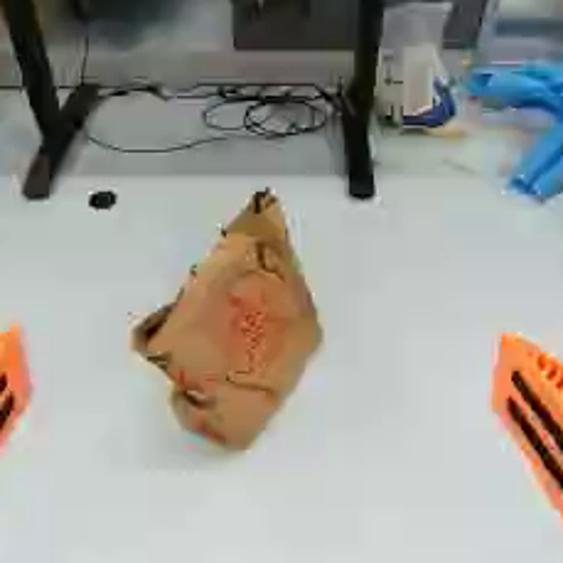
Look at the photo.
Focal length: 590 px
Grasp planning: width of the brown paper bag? ~33.8 cm
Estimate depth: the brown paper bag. ~102.7 cm
